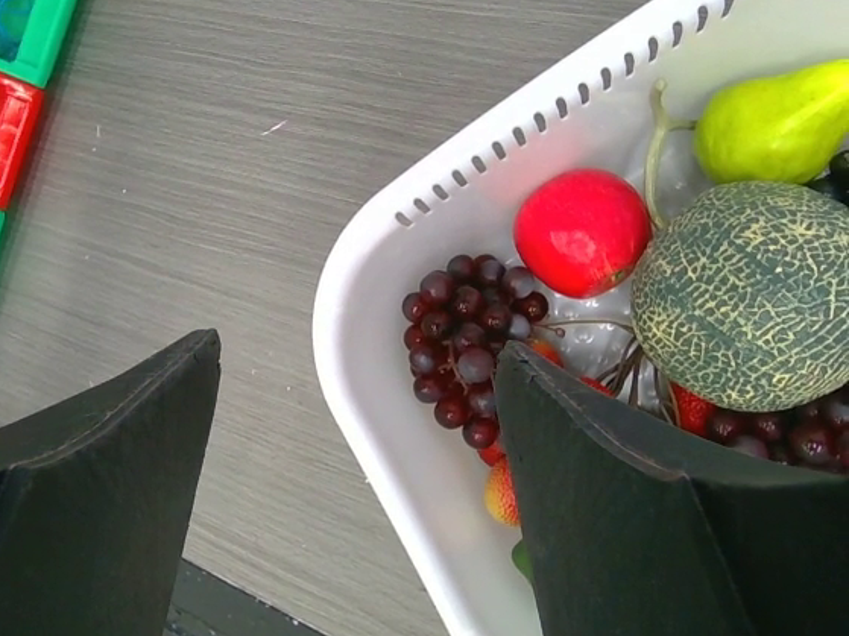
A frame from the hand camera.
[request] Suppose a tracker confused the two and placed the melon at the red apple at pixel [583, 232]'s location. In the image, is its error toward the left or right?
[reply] Left.
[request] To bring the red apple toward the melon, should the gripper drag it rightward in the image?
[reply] Yes.
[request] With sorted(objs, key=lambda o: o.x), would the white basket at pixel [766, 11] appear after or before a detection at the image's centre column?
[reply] After.
